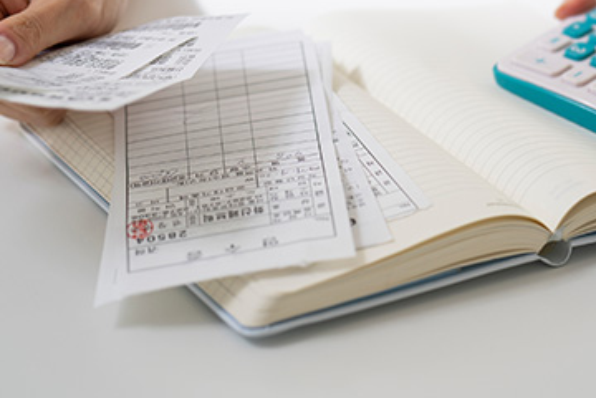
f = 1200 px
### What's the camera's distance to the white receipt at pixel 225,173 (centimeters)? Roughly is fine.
41

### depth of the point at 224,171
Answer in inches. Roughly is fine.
16

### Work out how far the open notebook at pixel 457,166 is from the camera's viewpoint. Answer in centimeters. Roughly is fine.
42

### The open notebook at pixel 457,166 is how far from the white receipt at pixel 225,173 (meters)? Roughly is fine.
0.08

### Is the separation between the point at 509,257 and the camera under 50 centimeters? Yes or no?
Yes.

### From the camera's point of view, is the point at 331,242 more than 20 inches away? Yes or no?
No.

